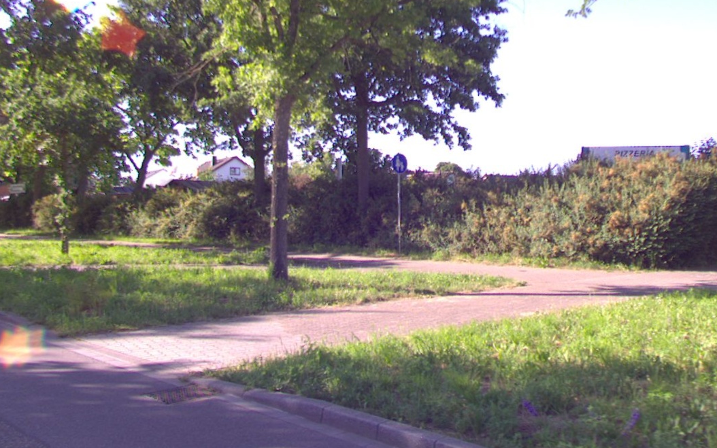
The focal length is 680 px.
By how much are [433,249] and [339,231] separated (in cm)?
432

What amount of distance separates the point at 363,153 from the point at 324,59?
9.55m

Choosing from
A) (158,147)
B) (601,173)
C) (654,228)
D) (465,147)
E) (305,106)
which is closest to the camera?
(305,106)

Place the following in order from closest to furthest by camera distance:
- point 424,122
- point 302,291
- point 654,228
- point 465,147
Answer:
point 302,291 → point 654,228 → point 424,122 → point 465,147

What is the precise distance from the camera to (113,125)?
1845cm

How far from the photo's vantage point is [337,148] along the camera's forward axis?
91.6 feet

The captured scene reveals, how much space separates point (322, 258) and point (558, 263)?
7295mm

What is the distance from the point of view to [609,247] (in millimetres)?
15491

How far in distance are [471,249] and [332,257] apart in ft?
15.5

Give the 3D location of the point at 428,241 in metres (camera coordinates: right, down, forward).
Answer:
(2.03, 0.49, 19.20)

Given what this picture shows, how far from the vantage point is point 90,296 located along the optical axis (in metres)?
10.5

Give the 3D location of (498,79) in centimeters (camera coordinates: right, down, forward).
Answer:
(478, -478, 2262)

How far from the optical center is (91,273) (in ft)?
49.9

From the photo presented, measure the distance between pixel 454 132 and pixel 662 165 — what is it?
859 centimetres

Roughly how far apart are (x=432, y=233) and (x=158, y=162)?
2227 centimetres

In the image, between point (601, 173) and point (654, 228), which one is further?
point (601, 173)

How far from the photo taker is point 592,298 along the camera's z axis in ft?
35.9

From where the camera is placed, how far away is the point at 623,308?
939 cm

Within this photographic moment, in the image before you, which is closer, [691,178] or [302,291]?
[302,291]

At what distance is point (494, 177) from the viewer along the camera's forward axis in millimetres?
20975

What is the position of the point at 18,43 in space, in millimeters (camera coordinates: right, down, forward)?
(-12305, -6412, 25766)

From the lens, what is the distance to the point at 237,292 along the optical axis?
1176 centimetres

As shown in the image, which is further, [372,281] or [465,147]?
[465,147]
